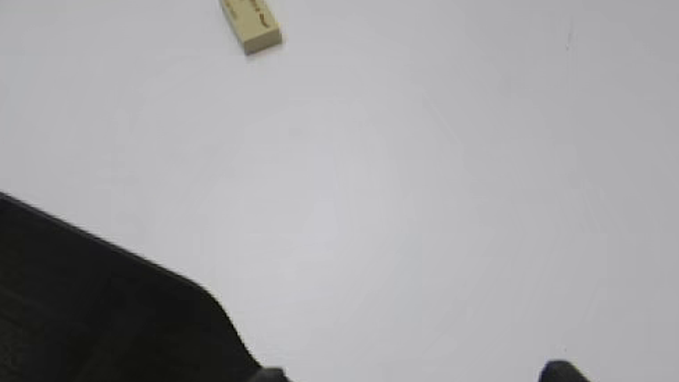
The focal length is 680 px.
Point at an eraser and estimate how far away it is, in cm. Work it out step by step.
Pixel: (250, 18)
Opposite edges: (233, 28), (268, 10)
Size in the image = √((268 − 233)² + (28 − 10)²) = 39 px
Real size ≈ 2.0 cm
Distance = focal length × real size / size in the image = 680 × 2.0 / 39 = 34.9 cm
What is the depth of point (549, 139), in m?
0.35
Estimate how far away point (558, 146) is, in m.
0.35
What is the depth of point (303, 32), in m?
0.36
